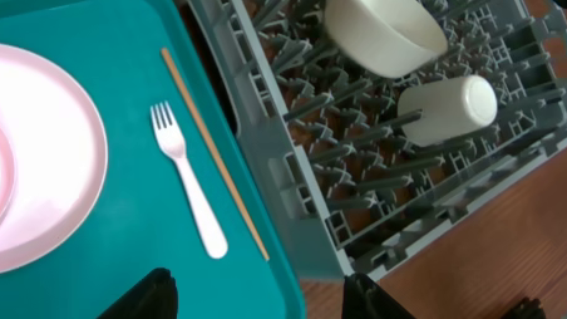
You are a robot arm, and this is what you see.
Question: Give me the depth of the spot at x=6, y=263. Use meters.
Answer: Looks like 0.31 meters.

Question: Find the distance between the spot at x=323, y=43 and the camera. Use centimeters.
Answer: 47 centimeters, roughly.

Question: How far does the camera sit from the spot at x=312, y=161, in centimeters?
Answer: It's 43 centimeters away.

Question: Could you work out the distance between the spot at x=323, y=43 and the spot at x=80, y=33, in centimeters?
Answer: Estimated: 26 centimeters.

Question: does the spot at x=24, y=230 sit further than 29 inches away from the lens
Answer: No

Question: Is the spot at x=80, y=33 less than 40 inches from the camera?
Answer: Yes

